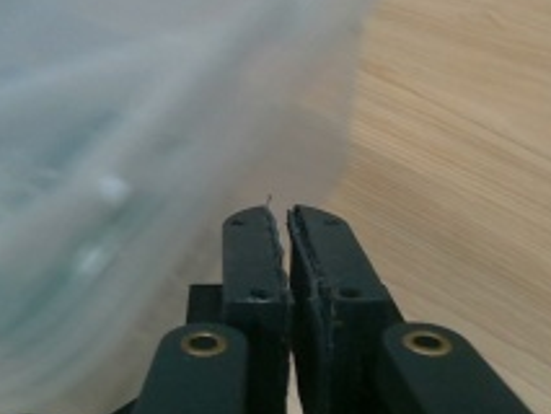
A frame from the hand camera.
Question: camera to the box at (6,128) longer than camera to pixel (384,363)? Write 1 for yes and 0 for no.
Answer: 1

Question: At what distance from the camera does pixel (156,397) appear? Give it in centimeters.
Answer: 6.0 centimeters.

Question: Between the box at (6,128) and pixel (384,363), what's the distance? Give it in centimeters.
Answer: 18.2 centimeters.

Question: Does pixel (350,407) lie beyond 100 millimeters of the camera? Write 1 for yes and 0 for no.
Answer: 0

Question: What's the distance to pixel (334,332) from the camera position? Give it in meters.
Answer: 0.078 meters.

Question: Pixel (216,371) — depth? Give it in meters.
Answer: 0.065 meters.

